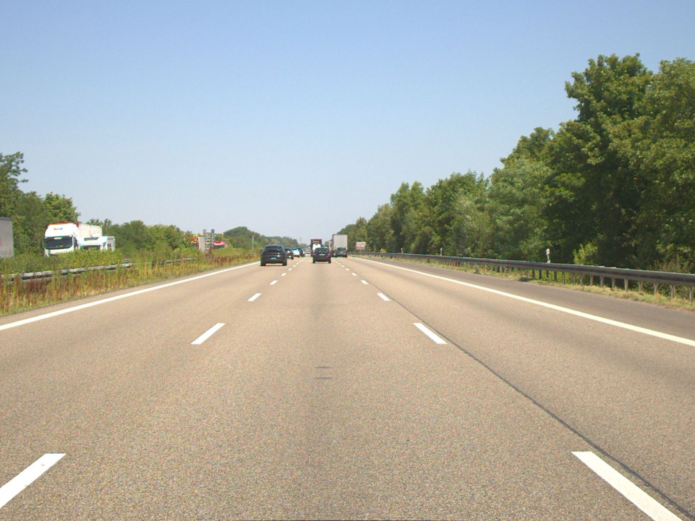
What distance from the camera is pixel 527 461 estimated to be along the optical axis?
34.1 ft

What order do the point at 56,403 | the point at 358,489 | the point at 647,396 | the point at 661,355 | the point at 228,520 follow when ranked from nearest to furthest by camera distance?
the point at 228,520 → the point at 358,489 → the point at 56,403 → the point at 647,396 → the point at 661,355

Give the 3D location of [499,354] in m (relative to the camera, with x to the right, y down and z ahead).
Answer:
(2.11, 1.29, 20.67)

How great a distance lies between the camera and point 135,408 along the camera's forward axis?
1371 cm

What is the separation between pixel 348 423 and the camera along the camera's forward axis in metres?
12.6

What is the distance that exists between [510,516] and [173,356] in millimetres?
12178

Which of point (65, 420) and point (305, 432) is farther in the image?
point (65, 420)

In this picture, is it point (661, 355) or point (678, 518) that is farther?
point (661, 355)

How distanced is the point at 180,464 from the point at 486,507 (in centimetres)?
252

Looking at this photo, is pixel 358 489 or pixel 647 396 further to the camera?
pixel 647 396

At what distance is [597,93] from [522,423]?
4856 centimetres

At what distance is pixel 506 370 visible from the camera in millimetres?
18019

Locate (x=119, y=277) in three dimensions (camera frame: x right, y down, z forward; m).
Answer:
(-7.63, 0.55, 49.66)

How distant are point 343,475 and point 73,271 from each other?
37.3 metres

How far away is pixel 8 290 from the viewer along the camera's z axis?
3393 centimetres

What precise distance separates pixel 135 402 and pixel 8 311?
18430 mm

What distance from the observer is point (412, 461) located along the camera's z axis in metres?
10.4

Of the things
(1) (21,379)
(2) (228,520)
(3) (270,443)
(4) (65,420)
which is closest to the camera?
(2) (228,520)

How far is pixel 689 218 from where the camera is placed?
52258 mm

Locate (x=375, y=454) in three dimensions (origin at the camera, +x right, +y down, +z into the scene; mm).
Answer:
(205, 1393, 10758)

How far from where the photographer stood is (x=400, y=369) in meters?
18.2

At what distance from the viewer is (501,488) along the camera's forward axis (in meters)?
9.20

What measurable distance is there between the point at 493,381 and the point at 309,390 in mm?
2348
